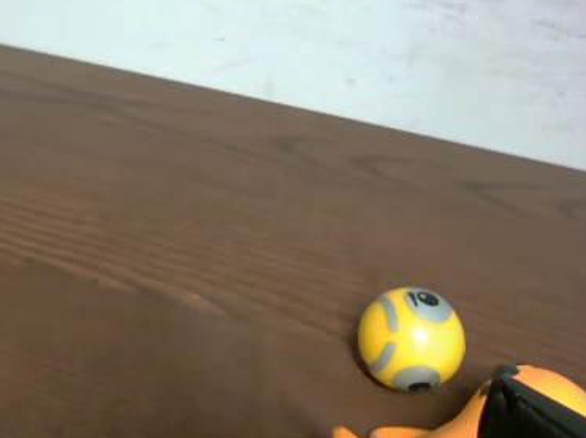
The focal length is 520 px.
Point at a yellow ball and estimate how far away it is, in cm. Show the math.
Location: (409, 326)
Edge pixels: (358, 339), (463, 339)
Span in pixels = 463 - 358 = 105 px
Physical span ≈ 5.6 cm
Distance from the camera = focal length × physical span / span in pixels = 520 × 5.6 / 105 = 27.7 cm
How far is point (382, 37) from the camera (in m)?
0.557
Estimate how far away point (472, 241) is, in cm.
44.2
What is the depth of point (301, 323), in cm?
33.5
